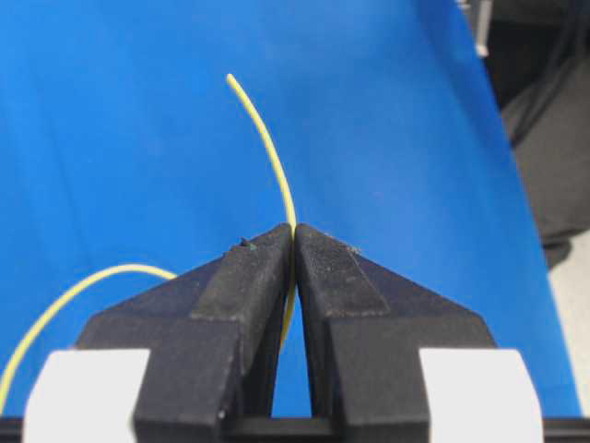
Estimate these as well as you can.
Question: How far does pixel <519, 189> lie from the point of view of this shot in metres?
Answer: 0.297 metres

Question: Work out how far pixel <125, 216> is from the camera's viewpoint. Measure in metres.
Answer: 0.255 metres

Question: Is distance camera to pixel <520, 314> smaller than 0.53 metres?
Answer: Yes

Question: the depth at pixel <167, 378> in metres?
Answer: 0.069 metres

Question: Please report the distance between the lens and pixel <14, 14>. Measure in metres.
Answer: 0.252 metres

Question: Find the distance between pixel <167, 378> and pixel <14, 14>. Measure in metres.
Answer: 0.236 metres

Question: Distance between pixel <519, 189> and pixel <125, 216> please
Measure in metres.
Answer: 0.193 metres

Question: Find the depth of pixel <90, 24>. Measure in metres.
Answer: 0.260 metres

